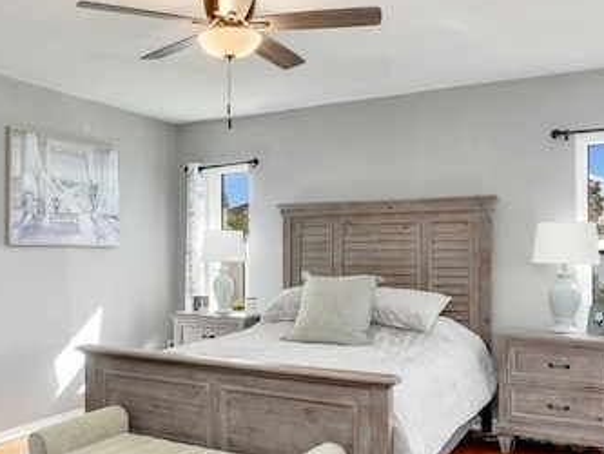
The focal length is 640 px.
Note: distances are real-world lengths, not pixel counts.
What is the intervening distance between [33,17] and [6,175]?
136cm

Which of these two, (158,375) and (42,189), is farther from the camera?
(42,189)

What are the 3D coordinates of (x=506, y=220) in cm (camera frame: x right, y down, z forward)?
(140, -4, 458)

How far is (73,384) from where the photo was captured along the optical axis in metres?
4.63

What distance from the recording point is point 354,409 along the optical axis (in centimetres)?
257

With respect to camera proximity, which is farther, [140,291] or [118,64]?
[140,291]

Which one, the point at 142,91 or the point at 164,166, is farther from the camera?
the point at 164,166

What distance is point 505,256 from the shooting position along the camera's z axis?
4566 mm

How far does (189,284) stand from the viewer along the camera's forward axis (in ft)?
18.3

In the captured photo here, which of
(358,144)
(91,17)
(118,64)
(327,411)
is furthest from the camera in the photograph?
(358,144)

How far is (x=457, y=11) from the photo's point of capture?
3.31 metres

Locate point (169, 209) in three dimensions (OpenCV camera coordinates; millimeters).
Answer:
(-1227, -156, 5761)

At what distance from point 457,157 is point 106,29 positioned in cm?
263

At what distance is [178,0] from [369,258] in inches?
99.4

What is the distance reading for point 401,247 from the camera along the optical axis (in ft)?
15.6

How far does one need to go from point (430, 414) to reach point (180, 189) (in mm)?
3552

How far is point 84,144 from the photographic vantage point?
4727 millimetres

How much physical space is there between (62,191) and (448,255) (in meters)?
2.83

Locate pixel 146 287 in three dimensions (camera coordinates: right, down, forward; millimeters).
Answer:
(-1374, 535, 5442)

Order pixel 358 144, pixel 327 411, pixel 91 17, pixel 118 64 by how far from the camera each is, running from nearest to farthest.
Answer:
pixel 327 411
pixel 91 17
pixel 118 64
pixel 358 144

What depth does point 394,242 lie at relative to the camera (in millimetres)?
4792

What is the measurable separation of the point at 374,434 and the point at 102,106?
11.7ft

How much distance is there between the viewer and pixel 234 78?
4.39 m
